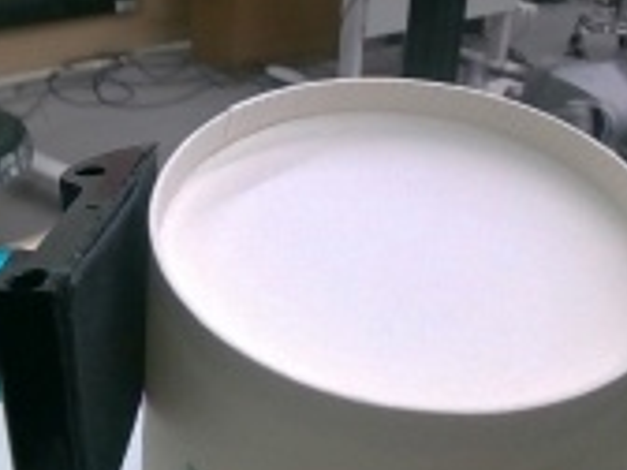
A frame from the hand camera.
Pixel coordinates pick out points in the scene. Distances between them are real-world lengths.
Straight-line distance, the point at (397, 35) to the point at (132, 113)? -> approx. 2.9 feet
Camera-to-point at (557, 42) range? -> approx. 11.0 feet
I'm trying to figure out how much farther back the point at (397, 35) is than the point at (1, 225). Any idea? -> approx. 2.6 feet
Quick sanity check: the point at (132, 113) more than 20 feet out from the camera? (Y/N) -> N
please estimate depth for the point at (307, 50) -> approx. 9.3 feet
